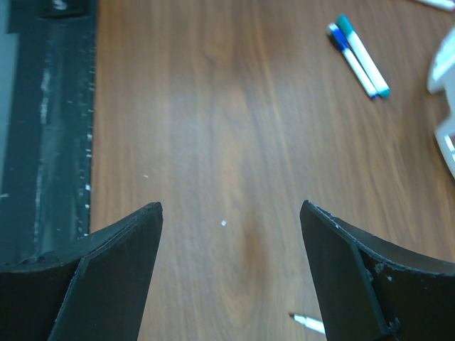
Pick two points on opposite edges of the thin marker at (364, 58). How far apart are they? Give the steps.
Real span ≈ 12.3 cm
Edges: (339, 16), (387, 96)
Span in the image = √((387 - 339)² + (96 - 16)²) = 93 px
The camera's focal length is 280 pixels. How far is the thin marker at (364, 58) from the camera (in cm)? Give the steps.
Depth = focal length · real span / span in the image = 280 · 12.3 / 93 = 37.0 cm
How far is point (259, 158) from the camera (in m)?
0.339
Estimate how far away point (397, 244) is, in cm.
30.7
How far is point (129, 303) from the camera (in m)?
0.104
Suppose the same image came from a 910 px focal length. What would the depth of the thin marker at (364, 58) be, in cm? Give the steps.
Depth = focal length · real span / span in the image = 910 · 12.3 / 93 = 120.4 cm
